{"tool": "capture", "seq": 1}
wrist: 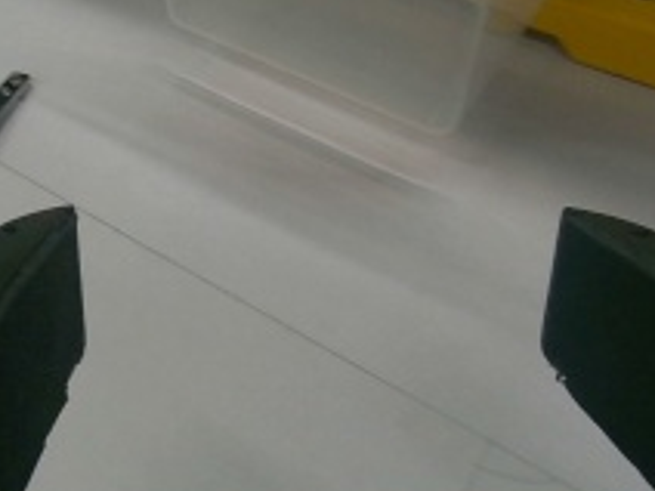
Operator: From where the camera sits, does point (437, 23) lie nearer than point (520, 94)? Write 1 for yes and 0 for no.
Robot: 1
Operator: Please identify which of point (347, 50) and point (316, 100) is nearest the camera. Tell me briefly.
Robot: Point (347, 50) is nearer the lens.
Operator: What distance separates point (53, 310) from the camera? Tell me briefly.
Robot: About 8 cm.
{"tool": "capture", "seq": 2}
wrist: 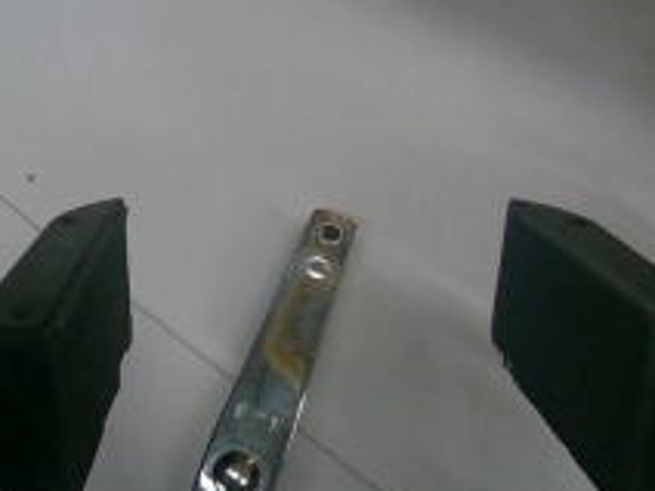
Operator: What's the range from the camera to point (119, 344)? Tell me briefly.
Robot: Around 9 cm.
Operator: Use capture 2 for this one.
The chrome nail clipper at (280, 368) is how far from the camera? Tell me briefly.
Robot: Close to 12 cm.
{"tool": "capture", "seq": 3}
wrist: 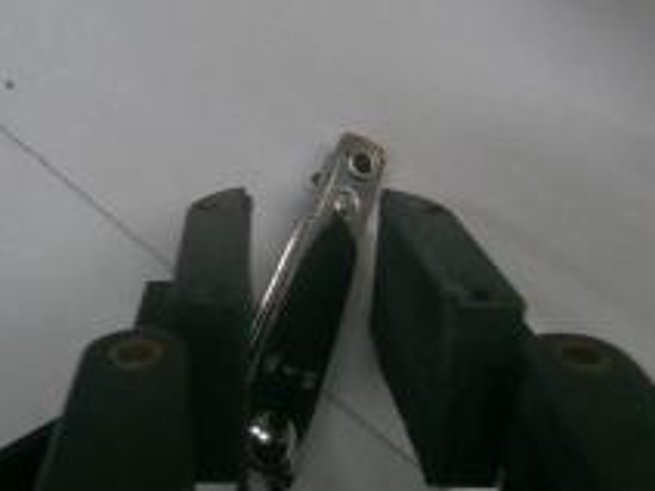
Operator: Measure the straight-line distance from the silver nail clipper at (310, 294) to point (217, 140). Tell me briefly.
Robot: Around 4 cm, point to point.
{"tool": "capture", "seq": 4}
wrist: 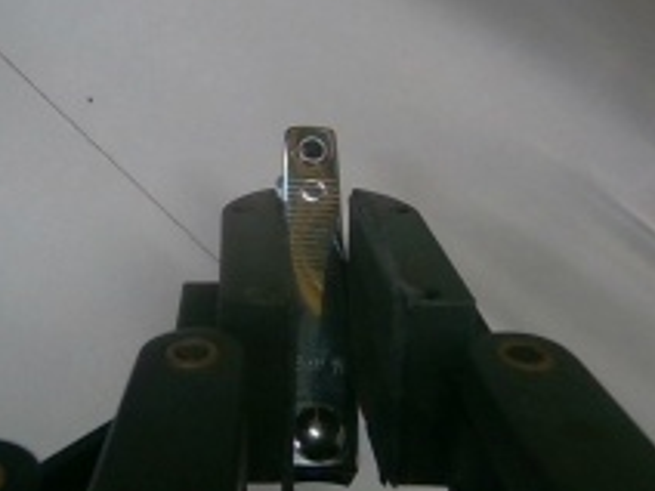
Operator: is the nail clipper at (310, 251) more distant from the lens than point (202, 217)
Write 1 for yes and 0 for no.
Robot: 0
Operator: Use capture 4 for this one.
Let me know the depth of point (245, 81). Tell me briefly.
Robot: Maybe 16 cm.
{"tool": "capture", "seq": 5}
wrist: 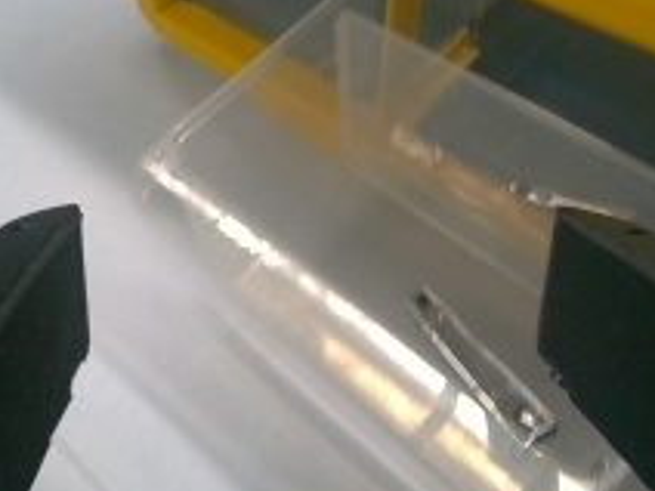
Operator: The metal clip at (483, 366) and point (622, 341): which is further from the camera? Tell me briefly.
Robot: The metal clip at (483, 366) is the more distant one.
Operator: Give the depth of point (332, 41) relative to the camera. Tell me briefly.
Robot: 19 cm or so.
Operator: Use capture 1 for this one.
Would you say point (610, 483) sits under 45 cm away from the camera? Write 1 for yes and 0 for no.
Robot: 1
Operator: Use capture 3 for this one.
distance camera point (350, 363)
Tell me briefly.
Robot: That's 11 cm.
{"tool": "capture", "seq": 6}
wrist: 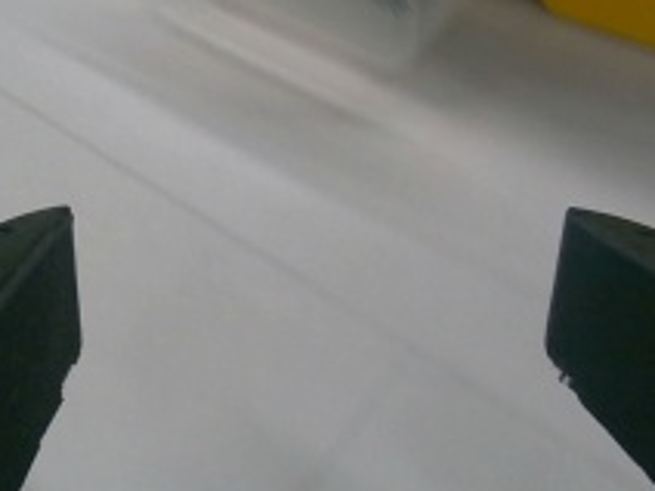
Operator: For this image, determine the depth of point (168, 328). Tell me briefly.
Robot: Depth: 20 cm.
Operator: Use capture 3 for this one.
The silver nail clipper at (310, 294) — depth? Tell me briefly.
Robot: Somewhere near 9 cm.
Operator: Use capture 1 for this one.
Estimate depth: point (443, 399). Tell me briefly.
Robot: I'd say 19 cm.
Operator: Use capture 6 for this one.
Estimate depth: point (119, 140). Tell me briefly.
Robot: Roughly 24 cm from the viewpoint.
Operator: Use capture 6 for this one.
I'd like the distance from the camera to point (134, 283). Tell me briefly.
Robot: Its depth is about 21 cm.
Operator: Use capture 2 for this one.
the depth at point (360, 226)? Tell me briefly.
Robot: About 13 cm.
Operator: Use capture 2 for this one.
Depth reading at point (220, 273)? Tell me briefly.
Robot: About 13 cm from the camera.
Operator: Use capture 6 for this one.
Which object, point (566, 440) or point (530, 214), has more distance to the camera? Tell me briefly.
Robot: Point (530, 214) is the more distant one.
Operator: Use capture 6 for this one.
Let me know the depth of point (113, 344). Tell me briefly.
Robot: I'd say 20 cm.
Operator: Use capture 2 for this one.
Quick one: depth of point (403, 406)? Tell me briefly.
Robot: I'd estimate 12 cm.
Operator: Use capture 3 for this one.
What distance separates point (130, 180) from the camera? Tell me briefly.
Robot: It's about 12 cm away.
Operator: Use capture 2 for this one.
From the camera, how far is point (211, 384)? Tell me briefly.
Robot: Point (211, 384) sits about 12 cm away.
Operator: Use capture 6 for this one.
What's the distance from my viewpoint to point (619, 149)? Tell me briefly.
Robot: 23 cm or so.
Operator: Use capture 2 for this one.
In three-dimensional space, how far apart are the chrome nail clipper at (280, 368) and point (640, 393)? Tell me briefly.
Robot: Roughly 6 cm.
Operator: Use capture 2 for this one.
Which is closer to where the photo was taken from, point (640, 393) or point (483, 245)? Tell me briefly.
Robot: Point (640, 393) is nearer the lens.
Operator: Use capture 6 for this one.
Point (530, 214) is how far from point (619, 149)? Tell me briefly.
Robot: The distance is about 4 cm.
